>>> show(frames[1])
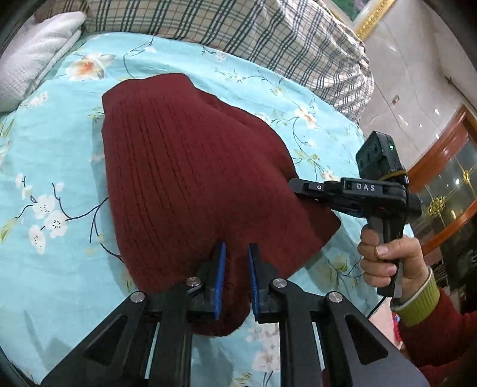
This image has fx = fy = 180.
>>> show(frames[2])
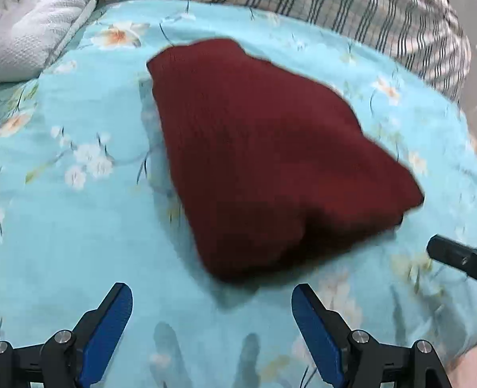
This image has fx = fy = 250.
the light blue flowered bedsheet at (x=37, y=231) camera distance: 13.5 cm
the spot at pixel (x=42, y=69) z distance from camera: 24.3 cm
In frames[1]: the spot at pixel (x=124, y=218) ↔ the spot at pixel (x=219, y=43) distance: 52.2 cm
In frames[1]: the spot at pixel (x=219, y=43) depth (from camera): 37.3 cm
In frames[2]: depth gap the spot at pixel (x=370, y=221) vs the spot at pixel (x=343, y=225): 2.6 cm
